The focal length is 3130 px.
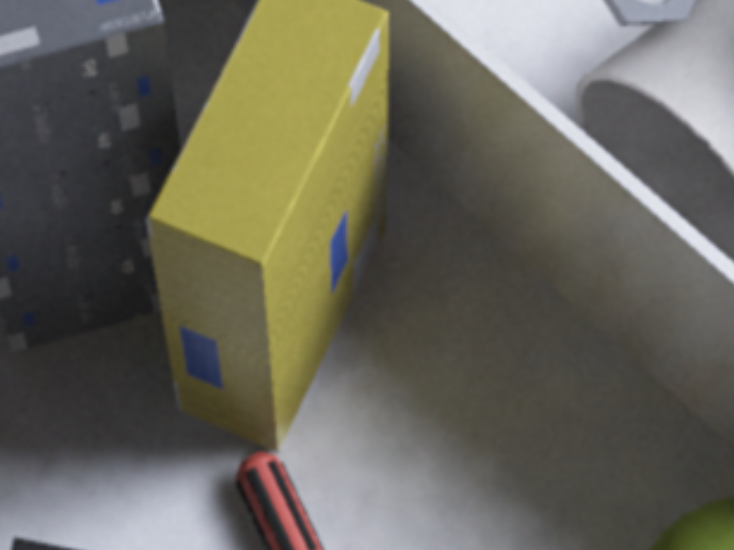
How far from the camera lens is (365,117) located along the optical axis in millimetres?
954

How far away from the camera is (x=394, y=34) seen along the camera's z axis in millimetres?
1009

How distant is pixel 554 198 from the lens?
3.300 feet

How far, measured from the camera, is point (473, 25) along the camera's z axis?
1.101 metres

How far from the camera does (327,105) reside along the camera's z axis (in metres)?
0.908

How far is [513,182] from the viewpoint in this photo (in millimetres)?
1023

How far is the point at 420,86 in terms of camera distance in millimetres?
1025

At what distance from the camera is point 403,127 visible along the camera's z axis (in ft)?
3.500
